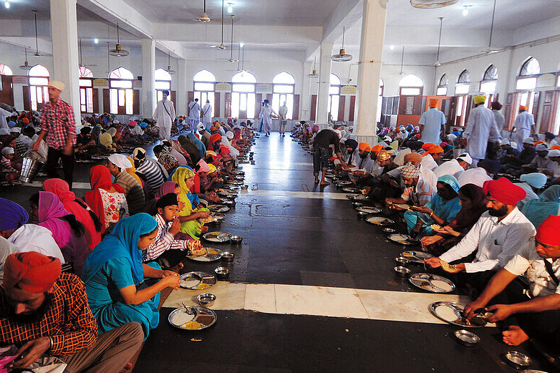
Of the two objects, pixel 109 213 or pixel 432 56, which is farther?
pixel 432 56

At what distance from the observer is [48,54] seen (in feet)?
49.1

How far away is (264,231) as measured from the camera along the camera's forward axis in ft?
14.6

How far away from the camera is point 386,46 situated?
611 inches

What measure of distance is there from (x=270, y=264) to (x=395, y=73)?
18763 mm

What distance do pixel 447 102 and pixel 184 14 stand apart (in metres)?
12.2

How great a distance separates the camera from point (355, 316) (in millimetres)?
2777

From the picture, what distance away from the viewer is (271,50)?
1949 cm

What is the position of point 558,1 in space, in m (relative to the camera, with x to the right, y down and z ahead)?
(6.62, -4.46, 10.15)

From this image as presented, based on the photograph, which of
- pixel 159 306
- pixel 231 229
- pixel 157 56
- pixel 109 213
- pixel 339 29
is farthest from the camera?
pixel 157 56

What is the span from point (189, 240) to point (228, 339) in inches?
52.6

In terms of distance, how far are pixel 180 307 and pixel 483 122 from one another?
7.79m

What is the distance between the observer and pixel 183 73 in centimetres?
1954

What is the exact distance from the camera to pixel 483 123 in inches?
333

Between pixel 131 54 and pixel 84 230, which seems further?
pixel 131 54

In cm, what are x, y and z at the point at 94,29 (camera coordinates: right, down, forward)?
(-660, -559, 1320)

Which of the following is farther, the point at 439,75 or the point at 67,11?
the point at 439,75

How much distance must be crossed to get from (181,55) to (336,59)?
10.3m

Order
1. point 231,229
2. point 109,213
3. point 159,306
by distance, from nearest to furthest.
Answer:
1. point 159,306
2. point 109,213
3. point 231,229

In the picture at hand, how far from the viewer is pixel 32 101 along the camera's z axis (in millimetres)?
19178

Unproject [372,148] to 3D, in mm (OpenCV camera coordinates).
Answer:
(1640, -701, 7398)

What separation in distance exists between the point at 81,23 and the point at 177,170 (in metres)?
11.7

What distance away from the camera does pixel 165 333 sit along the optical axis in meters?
2.36
